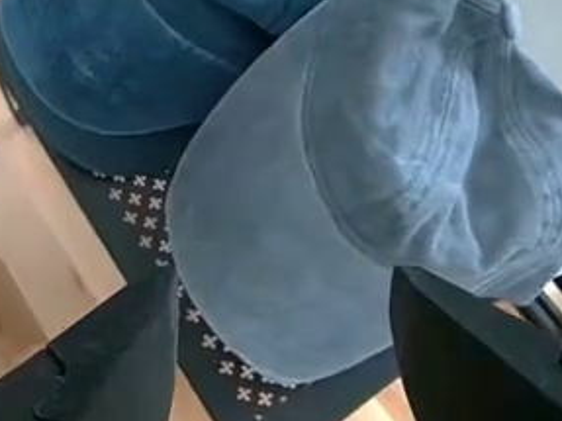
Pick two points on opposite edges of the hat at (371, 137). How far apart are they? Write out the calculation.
Actual size: about 18.8 cm
Edges: (169, 225), (536, 67)
Size in the image = sqrt((536 - 169)^2 + (225 - 67)^2) = 400 px
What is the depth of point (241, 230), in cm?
28.4
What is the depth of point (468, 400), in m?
0.078
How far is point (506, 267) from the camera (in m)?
0.285
